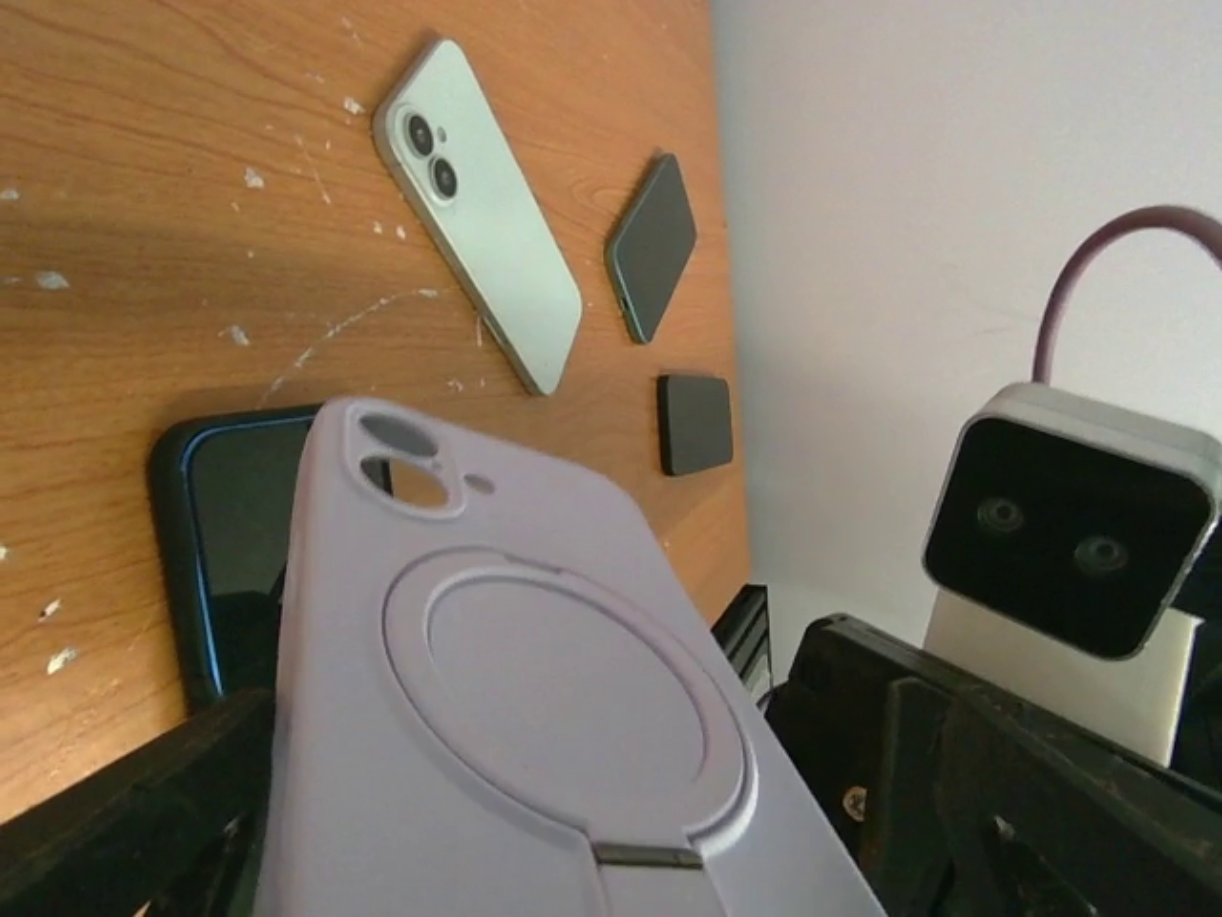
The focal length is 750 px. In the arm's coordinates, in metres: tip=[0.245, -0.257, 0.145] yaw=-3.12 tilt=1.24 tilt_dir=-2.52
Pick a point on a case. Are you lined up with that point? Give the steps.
Case: pixel (220, 556)
Going straight down, the gripper lands at: (554, 728)
Error right in the picture ≈ 0.044 m, after correcting for the viewing angle (in raw pixels, the point is left of the landing spot)
Error up in the picture ≈ 0.023 m
Picture right, in the arm's axes = (cos(yaw), sin(yaw)) = (cos(-3.12), sin(-3.12)) = (-1.000, -0.022)
Picture up, in the arm's axes = (-sin(yaw), cos(yaw)) = (0.022, -1.000)
Move = error right × picture right + error up × picture up = 0.044 × (-1.000, -0.022) + 0.023 × (0.022, -1.000) = (-0.043, -0.024) m
New position = tip + move = (0.245, -0.257) + (-0.043, -0.024) = (0.202, -0.281) m
Length of the move = √((-0.043)² + (-0.024)²) = 0.049 m
Lined up (within 0.02 m)? 0.049 ≥ 0.02, so no
